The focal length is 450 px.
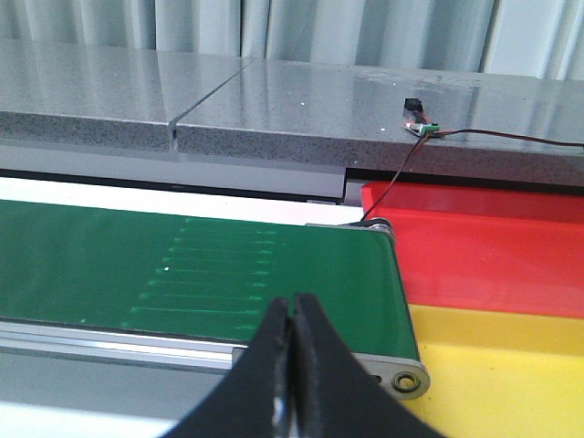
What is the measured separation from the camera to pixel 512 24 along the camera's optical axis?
106.1 centimetres

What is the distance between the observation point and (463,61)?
114.0 centimetres

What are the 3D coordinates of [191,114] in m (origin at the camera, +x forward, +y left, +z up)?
(0.618, 0.134, 0.129)

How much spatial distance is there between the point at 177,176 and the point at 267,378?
0.564 metres

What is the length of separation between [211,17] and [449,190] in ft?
2.638

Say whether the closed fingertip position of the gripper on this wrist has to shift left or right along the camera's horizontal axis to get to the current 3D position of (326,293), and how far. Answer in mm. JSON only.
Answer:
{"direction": "right", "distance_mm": 23}

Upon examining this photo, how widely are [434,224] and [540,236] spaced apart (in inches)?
4.85

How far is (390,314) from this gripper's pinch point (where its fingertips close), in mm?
192

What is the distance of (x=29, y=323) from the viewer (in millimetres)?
272

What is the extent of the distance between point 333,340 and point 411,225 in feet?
1.600

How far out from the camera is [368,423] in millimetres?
63

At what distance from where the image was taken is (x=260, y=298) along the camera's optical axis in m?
0.302

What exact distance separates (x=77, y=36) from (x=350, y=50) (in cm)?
72.9

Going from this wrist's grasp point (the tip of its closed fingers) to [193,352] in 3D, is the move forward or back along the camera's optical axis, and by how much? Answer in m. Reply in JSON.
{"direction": "forward", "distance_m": 0.152}

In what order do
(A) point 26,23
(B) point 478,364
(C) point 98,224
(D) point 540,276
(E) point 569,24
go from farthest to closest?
(A) point 26,23 > (E) point 569,24 > (D) point 540,276 > (C) point 98,224 > (B) point 478,364

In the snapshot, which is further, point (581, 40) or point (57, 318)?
point (581, 40)

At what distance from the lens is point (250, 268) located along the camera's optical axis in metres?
0.333

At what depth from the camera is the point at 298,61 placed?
1.100 m

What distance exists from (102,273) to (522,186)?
504 mm

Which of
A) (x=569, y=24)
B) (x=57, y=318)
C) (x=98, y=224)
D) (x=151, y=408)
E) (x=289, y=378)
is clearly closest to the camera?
(x=289, y=378)

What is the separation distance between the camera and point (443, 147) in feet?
1.790

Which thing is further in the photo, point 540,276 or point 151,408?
point 540,276

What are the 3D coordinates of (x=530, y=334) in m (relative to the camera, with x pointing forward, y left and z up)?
(0.362, -0.193, -0.100)

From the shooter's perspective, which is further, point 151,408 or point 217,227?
point 217,227

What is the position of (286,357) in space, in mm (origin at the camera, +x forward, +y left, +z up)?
(85, 1, -28)

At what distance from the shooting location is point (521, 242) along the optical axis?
530mm

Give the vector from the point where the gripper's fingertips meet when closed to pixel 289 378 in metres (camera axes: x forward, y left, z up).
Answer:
(-0.031, 0.003, 0.000)
